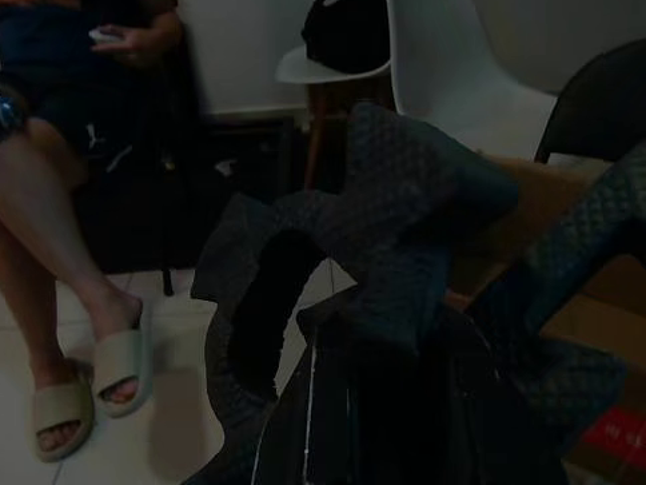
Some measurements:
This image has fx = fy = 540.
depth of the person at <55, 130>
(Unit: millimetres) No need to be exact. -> about 1007 mm
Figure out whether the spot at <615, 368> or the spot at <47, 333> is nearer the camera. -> the spot at <615, 368>
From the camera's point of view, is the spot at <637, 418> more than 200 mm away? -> yes
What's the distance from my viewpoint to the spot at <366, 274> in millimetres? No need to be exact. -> about 88 mm
